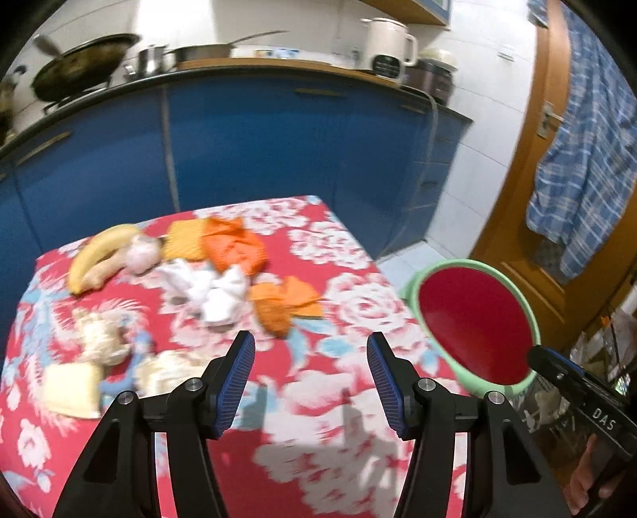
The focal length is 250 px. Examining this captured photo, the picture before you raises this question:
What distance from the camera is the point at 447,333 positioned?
45.4 centimetres

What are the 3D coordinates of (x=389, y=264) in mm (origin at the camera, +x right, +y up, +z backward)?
(381, 39, -1180)

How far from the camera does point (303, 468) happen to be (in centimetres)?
13.6

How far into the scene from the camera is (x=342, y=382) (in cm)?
19.3

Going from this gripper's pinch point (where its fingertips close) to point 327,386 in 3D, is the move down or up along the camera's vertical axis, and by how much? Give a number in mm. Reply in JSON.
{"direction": "down", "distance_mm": 60}

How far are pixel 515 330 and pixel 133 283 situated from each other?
1.897ft

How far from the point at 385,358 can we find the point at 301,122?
0.592 metres

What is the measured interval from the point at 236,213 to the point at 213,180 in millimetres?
204

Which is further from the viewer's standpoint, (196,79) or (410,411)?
(196,79)

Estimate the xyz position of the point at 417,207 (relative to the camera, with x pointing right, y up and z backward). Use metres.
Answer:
(0.506, 0.314, -1.089)

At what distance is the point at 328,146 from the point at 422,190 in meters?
0.619

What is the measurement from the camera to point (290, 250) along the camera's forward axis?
31.6 cm

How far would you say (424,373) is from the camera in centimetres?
20.3

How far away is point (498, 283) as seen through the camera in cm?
34.3

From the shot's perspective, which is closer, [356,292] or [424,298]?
[356,292]

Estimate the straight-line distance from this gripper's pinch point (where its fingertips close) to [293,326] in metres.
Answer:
0.103

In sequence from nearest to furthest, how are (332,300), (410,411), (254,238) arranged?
(410,411), (332,300), (254,238)

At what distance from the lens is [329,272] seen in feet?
0.961

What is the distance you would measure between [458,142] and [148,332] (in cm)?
136.7

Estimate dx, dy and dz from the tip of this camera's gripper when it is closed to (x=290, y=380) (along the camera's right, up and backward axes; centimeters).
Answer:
(-1.9, -5.5, -5.9)

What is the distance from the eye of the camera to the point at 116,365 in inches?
6.50

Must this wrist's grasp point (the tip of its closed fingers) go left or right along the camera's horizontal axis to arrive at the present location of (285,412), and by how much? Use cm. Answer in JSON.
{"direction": "left", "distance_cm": 2.1}

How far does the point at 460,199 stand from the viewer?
3.571 ft

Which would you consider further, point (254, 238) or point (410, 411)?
point (254, 238)

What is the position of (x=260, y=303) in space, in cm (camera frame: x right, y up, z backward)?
(-4.6, -2.8, -21.4)

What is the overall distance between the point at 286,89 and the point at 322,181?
0.296m

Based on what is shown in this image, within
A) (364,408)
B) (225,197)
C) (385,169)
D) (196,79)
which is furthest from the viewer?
(385,169)
